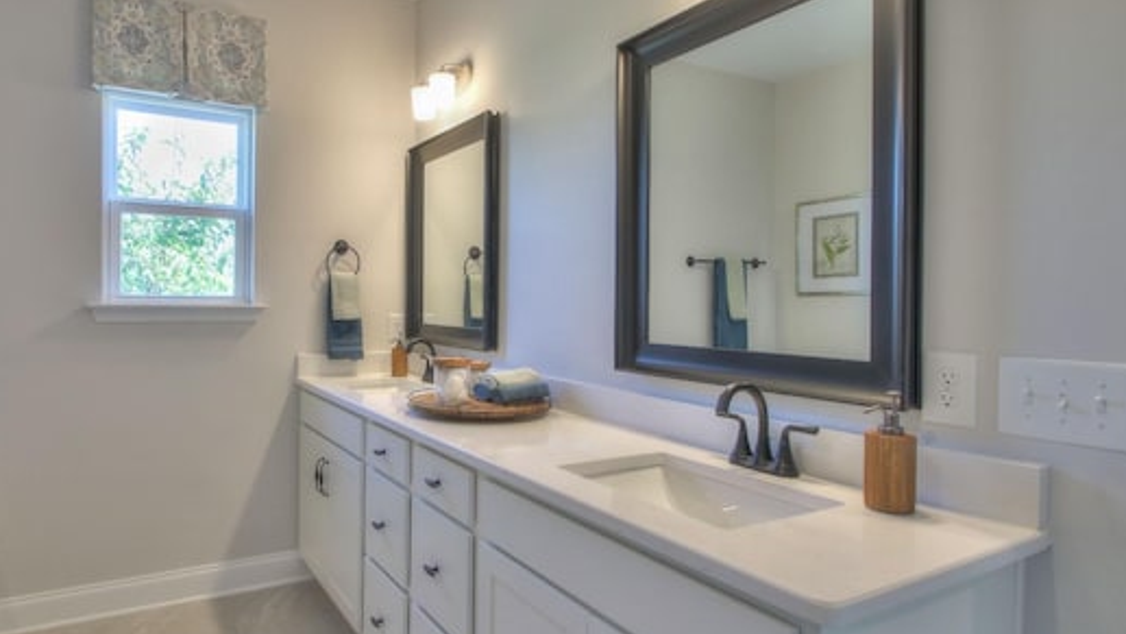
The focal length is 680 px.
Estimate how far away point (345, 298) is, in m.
2.873
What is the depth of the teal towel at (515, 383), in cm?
195.8
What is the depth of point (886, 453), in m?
1.107
